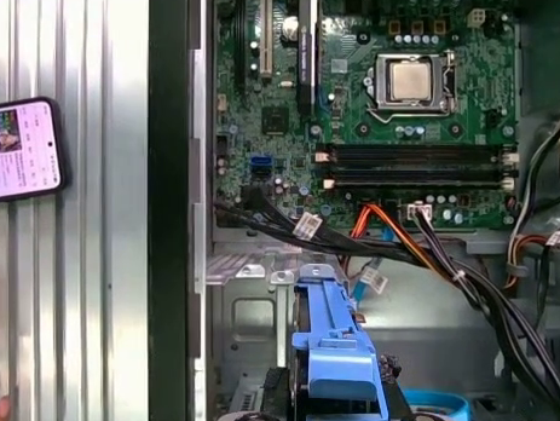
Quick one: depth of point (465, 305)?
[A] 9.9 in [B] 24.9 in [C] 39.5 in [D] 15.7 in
D
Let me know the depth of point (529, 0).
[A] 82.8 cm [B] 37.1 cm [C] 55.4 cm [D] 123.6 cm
B
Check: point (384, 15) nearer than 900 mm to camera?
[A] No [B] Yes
B
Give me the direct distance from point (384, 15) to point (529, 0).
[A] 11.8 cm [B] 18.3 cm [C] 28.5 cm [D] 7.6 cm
A
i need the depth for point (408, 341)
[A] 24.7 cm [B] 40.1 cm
B
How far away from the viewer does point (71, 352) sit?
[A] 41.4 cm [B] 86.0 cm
A
